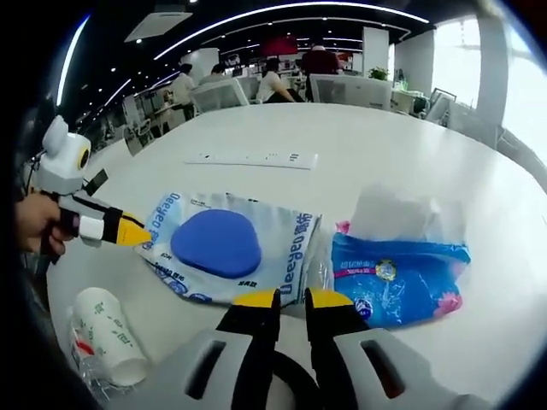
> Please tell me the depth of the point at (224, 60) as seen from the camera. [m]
2.447
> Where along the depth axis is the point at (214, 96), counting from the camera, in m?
0.844
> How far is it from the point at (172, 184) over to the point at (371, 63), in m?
5.223
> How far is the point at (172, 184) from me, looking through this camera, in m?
0.315
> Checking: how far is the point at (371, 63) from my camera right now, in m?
3.159
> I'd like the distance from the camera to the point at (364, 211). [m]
0.117
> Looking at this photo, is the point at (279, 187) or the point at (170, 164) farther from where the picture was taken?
point at (170, 164)
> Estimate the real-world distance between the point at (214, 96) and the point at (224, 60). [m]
2.861
